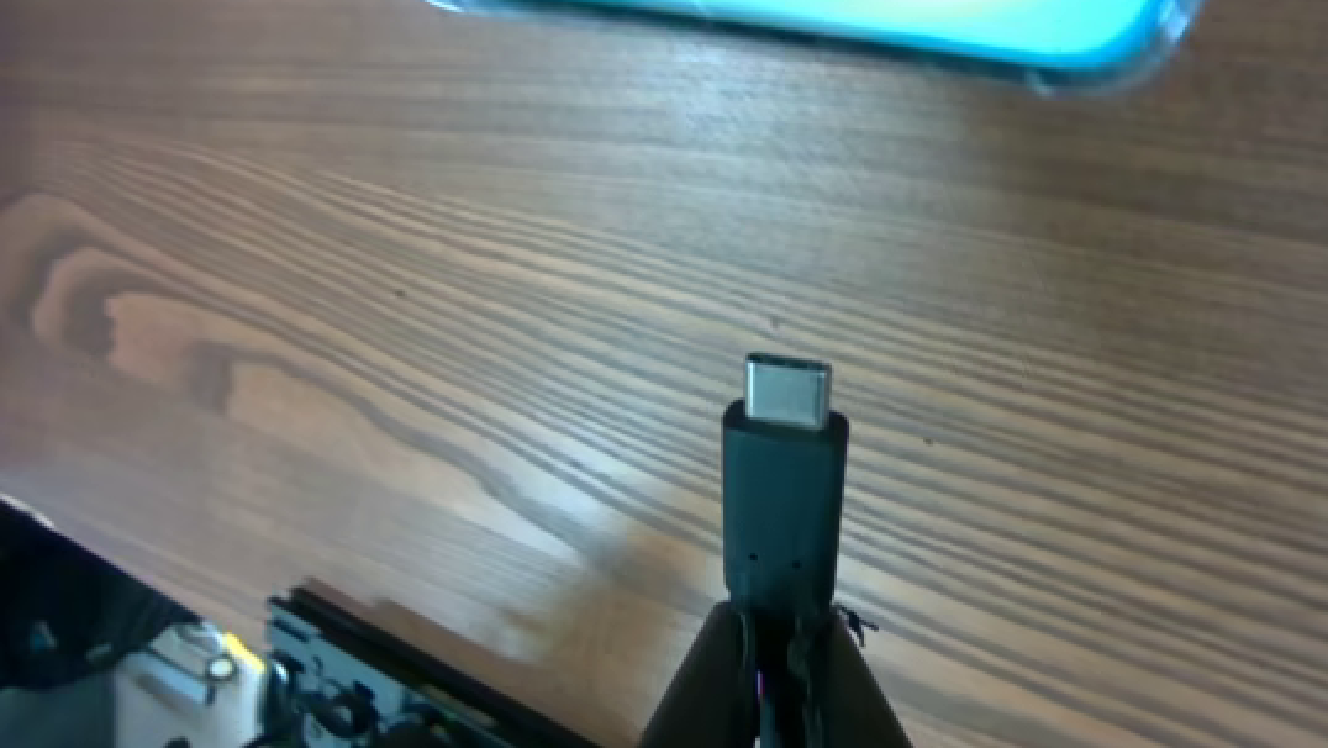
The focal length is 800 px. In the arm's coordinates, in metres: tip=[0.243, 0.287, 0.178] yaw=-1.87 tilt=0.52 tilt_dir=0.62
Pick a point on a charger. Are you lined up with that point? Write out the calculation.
Charger: at (786, 460)
Spot straight below the gripper: (1016, 389)
Error right in the picture ~ 0.004 m
Error up in the picture ~ 0.024 m, after correcting for the viewing angle (in raw pixels, the point is below the landing spot)
Picture right, in the arm's axes = (cos(yaw), sin(yaw)) = (cos(-1.87), sin(-1.87)) = (-0.295, -0.956)
Picture up, in the arm's axes = (-sin(yaw), cos(yaw)) = (0.956, -0.295)
Move = error right * picture right + error up * picture up = 0.004 * (-0.295, -0.956) + 0.024 * (0.956, -0.295) = (0.022, -0.011) m
Goal = tip + move = (0.243, 0.287) + (0.022, -0.011) = (0.265, 0.276) m
Distance to move = sqrt(0.022**2 + (-0.011)**2) = 0.025 m
Lined up (within 0.02 m)? 0.025 >= 0.02, so no
